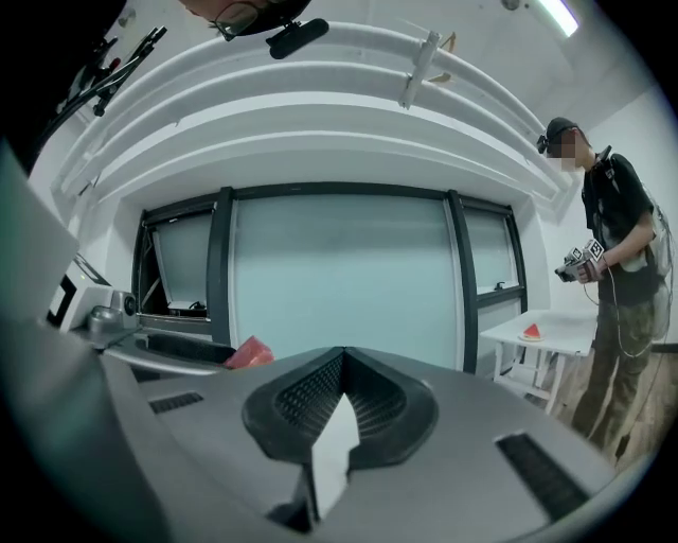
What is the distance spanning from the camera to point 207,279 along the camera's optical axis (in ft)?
2.627

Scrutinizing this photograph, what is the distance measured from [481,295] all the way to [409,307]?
64.7 centimetres

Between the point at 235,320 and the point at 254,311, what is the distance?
14.4cm

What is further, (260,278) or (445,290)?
(445,290)

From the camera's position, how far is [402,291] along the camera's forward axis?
1.012 metres

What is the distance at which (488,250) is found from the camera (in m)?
1.145

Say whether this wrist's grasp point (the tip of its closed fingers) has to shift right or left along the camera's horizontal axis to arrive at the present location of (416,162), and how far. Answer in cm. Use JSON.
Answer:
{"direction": "right", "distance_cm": 45.0}

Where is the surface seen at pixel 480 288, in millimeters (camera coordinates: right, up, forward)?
(1163, -146, 1094)

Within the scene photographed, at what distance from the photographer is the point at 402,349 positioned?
976 millimetres

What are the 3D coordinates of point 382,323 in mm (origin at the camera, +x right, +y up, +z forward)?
(264, -333, 976)

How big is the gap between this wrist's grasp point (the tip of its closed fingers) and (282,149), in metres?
0.920

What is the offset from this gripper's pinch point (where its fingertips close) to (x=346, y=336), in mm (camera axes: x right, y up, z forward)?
(41, -345, 834)

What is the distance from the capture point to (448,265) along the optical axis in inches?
42.41

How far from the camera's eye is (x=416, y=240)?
41.75 inches

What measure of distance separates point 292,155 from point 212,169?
47.1cm

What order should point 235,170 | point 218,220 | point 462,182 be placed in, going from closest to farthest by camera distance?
point 235,170 < point 218,220 < point 462,182

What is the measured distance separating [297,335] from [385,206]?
102.6 centimetres

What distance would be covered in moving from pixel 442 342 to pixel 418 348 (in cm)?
20.9

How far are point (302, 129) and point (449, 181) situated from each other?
103.3 cm

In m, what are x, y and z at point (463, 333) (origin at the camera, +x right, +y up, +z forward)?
(0.939, -0.477, 1.017)

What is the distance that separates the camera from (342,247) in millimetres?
989

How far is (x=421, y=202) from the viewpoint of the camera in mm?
1099

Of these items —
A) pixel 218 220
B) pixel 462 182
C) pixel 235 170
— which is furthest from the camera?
pixel 462 182

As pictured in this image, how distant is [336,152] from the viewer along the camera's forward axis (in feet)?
2.337

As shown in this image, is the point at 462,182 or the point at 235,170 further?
the point at 462,182

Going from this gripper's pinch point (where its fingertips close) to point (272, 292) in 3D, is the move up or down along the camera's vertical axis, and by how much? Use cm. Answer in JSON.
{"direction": "down", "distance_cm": 7.0}
